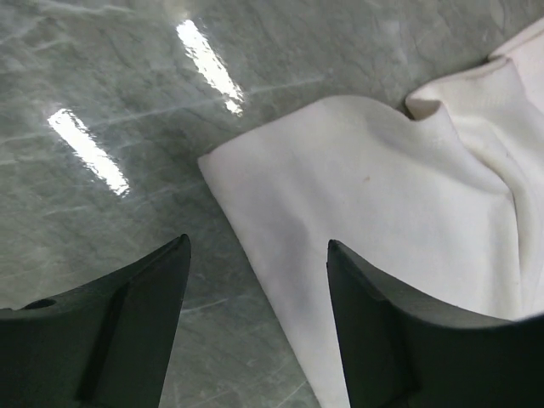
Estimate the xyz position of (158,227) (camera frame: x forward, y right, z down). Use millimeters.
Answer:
(168, -57, 11)

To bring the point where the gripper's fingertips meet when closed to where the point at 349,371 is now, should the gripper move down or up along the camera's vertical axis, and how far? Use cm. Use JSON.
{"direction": "down", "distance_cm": 3.7}

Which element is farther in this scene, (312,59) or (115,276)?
(312,59)

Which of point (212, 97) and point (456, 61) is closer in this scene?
point (212, 97)

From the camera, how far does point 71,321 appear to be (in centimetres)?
6.4

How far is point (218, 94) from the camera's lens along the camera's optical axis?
15.7 cm

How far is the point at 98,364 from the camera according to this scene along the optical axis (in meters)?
0.074

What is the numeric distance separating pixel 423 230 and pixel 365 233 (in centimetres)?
4.0

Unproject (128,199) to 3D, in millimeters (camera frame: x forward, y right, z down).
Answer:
(161, -69, -3)

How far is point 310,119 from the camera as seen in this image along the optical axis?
0.171 metres

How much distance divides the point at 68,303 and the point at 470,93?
0.675 feet

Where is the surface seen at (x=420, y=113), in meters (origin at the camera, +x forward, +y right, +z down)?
(0.177, 0.080, -0.050)

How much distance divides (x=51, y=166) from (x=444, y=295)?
0.245 metres

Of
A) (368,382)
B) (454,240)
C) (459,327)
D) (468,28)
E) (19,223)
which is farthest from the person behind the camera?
(454,240)

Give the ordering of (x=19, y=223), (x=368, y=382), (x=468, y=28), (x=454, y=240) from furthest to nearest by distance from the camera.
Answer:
(x=454, y=240) > (x=468, y=28) > (x=19, y=223) > (x=368, y=382)

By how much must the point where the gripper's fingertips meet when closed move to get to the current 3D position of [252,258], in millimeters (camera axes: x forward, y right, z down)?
(36, -4, 12)

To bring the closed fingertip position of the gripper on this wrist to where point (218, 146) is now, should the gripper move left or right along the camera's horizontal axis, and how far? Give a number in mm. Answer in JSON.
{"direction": "left", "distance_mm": 20}

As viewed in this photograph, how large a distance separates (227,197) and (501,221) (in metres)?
0.184

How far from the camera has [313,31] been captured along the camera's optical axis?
0.160 m

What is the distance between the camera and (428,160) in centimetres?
19.3

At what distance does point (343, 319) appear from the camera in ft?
0.387

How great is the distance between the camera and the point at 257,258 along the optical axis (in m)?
0.186

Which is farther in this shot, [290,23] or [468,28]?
[468,28]

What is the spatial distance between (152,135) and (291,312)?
12.7 centimetres

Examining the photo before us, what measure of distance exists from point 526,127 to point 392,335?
7.92 inches

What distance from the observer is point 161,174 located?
16.1 cm

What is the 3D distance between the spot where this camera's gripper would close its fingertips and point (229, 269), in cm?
4.2
